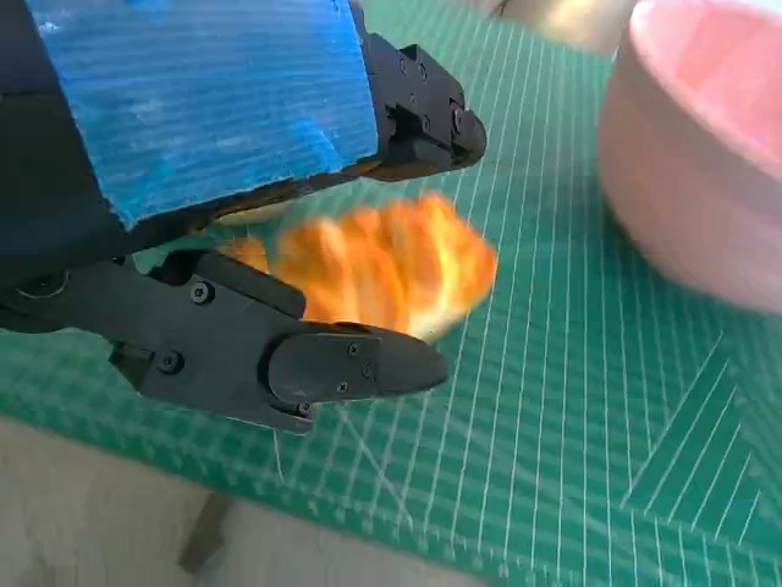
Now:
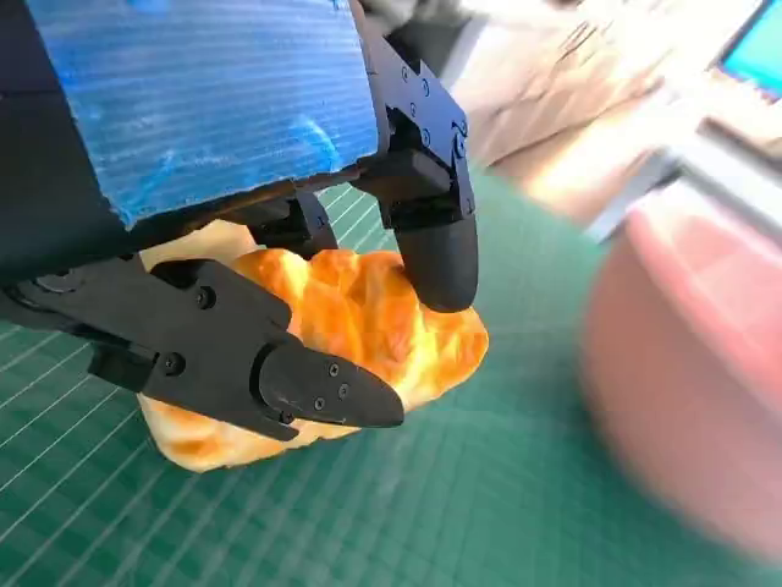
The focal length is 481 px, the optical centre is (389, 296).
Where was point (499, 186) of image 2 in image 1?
[507, 30]
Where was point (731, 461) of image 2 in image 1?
[739, 230]
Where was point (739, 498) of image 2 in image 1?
[751, 260]
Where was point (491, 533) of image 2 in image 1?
[542, 334]
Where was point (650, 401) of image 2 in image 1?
[666, 197]
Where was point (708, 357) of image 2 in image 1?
[708, 143]
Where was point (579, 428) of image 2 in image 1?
[614, 241]
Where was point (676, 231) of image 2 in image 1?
[690, 27]
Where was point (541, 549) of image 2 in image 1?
[587, 339]
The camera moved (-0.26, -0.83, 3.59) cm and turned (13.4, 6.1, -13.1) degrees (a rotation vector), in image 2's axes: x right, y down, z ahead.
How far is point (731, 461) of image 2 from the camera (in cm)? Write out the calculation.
Same point in image 1: (739, 230)
Lens distortion: small
Corrected for the turn = (739, 230) rotated by (-13.4, -6.1, 13.1) degrees = (663, 414)
Shift in x = 663 - 731 = -68 px
Pixels from centre = 663 - 389 = 274 px
Depth = (focal length * move right - pixels from centre * move ahead) / shift = (481 * (-0.26) - 274 * 3.59) / (-68) = (-125.06 - 983.66) / (-68) = -1108.72 / (-68) = 16.3 cm
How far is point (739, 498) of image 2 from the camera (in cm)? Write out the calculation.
Same point in image 1: (751, 260)
Lens distortion: small
Corrected for the turn = (751, 260) rotated by (-13.4, -6.1, 13.1) degrees = (672, 445)
Shift in x = 672 - 739 = -67 px
Pixels from centre = 672 - 389 = 283 px
Depth = (focal length * move right - pixels from centre * move ahead) / shift = (481 * (-0.26) - 283 * 3.59) / (-67) = (-125.06 - 1015.97) / (-67) = -1141.03 / (-67) = 17.0 cm
